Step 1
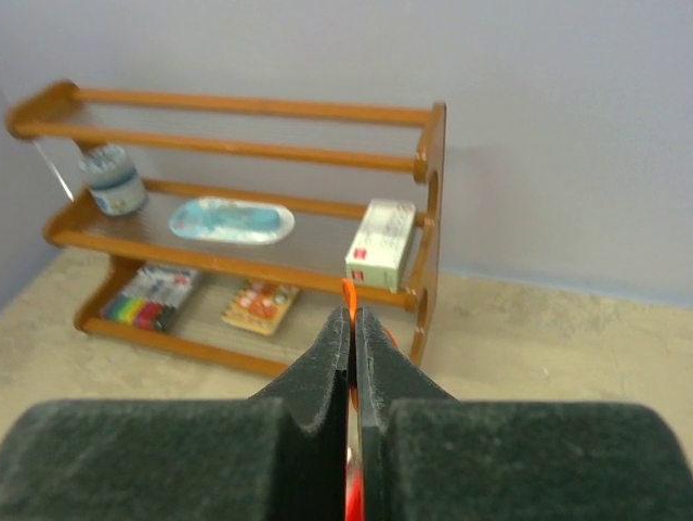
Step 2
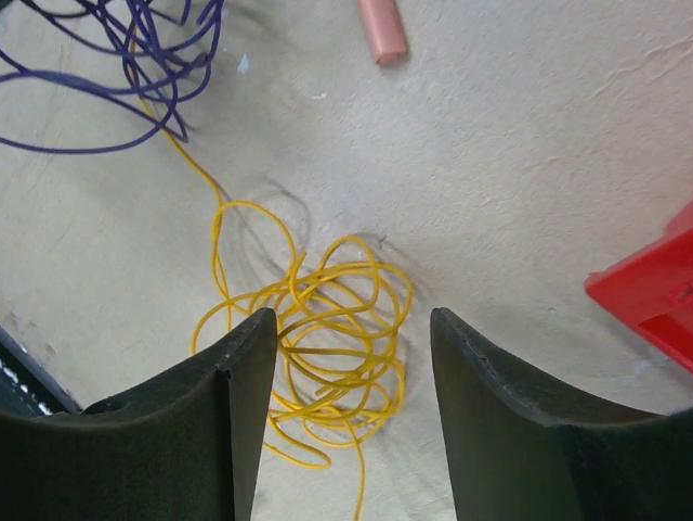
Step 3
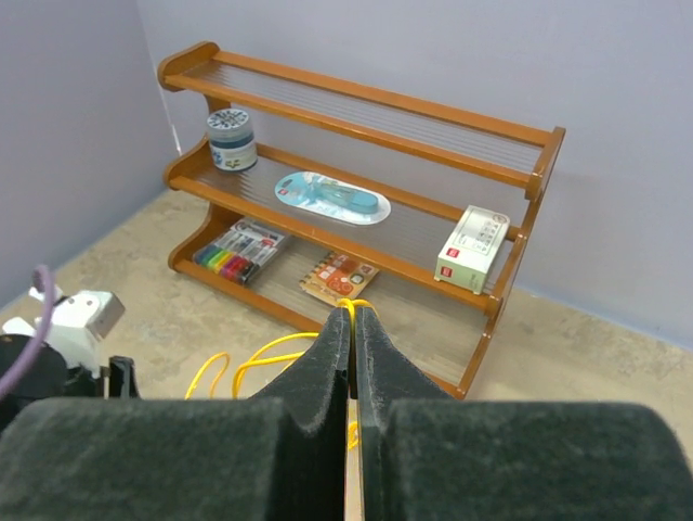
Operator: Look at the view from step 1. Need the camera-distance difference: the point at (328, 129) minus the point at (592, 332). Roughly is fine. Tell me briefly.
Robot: -4 inches, approximately.
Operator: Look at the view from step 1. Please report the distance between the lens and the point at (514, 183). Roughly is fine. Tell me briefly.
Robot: The camera is 23 inches from the point at (514, 183).
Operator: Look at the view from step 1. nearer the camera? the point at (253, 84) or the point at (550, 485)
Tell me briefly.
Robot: Pretty sure it's the point at (550, 485).
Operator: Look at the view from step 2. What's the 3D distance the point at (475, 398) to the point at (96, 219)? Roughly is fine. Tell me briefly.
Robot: About 9 inches apart.
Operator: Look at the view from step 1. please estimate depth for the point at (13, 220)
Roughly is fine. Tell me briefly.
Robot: Maybe 32 inches.
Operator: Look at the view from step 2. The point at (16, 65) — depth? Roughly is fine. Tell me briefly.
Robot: 10 inches from the camera.
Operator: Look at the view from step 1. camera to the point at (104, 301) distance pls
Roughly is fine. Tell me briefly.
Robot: About 28 inches.
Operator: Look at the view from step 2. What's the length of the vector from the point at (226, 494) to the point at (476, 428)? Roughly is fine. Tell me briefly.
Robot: They're about 2 inches apart.
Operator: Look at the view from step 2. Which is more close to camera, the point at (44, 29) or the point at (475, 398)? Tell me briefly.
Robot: The point at (475, 398), by the look of it.
